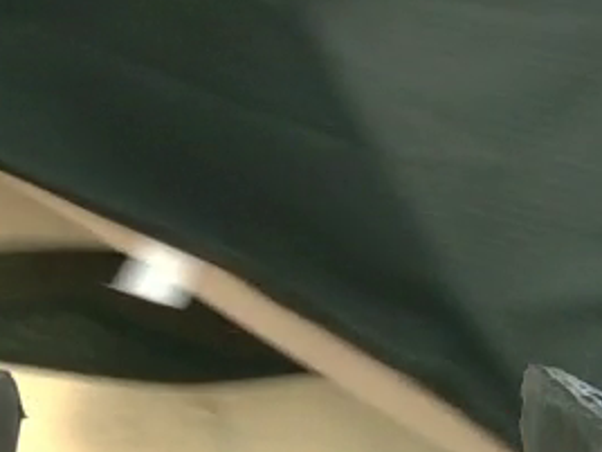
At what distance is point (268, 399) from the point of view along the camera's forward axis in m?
0.510

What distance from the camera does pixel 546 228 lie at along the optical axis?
0.323 metres

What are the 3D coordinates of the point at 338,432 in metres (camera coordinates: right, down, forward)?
(0.021, 0.116, 0.491)

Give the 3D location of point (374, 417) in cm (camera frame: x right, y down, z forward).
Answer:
(4.1, 10.7, 49.2)

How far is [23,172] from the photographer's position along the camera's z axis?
222 millimetres

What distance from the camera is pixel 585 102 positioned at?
337 mm

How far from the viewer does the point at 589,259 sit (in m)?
0.318

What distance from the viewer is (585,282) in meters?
0.315

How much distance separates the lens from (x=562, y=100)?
338 mm

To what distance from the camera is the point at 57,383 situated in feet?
1.783

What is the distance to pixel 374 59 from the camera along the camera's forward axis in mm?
345
